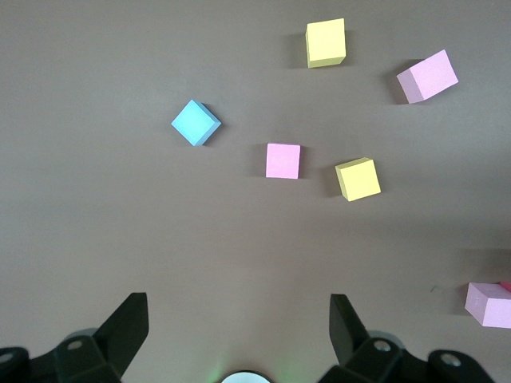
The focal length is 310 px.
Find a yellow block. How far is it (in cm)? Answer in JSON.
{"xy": [357, 175], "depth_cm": 56.2}
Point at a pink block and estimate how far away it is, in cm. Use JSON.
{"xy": [429, 76], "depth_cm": 51.5}
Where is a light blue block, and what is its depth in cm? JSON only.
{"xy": [196, 123], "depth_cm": 56.9}
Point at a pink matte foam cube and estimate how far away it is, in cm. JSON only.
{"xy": [489, 301], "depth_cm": 58.5}
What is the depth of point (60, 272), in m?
0.73
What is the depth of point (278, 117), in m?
0.61
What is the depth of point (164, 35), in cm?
60.1
